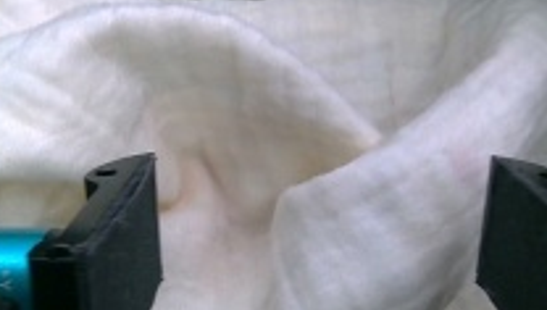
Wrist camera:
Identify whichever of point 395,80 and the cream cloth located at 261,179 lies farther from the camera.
Point 395,80.
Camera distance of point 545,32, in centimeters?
13.4 cm.
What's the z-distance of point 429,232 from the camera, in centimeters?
11.1 cm.
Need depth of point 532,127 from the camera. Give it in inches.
4.9 in.
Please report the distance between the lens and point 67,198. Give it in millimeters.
121 mm.
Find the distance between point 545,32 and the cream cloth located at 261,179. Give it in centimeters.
7.6 cm.
